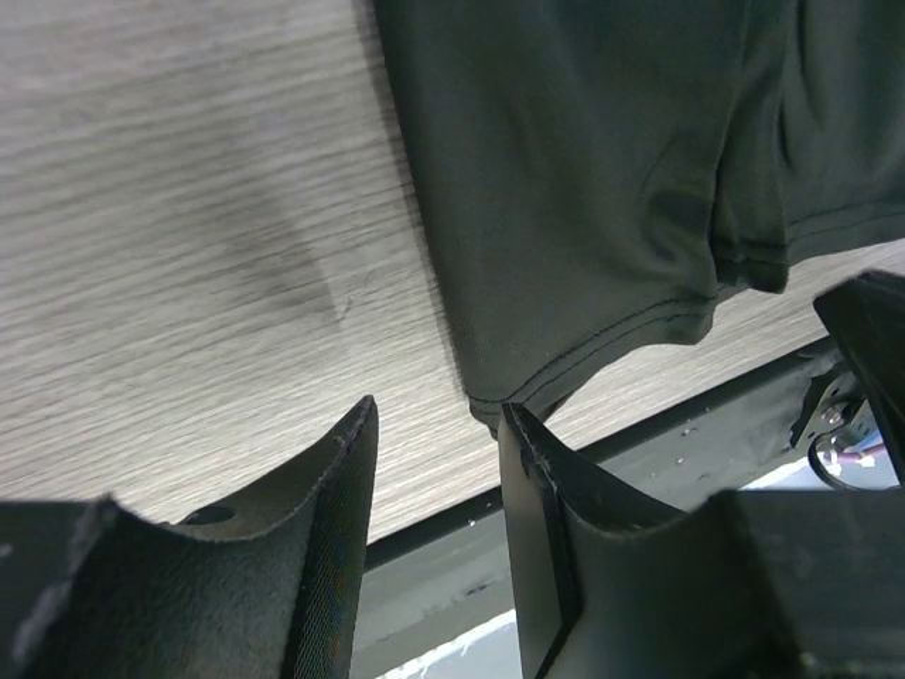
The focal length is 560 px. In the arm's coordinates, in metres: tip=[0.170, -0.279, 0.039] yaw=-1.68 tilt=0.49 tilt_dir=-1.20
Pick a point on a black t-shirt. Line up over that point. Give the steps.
Black t-shirt: pixel (624, 161)
Where the gripper would land: (401, 349)
Error right in the image ≈ 0.067 m
Error up in the image ≈ 0.051 m
Image right, in the arm's axes = (cos(yaw), sin(yaw)) = (cos(-1.68), sin(-1.68)) = (-0.109, -0.994)
Image up, in the arm's axes = (-sin(yaw), cos(yaw)) = (0.994, -0.109)
Move = error right × image right + error up × image up = 0.067 × (-0.109, -0.994) + 0.051 × (0.994, -0.109) = (0.043, -0.072) m
Target = tip + move = (0.170, -0.279) + (0.043, -0.072) = (0.213, -0.351) m
Distance to move = √(0.043² + (-0.072)²) = 0.084 m
Lined up to begin with (within 0.02 m)? 0.084 ≥ 0.02, so no
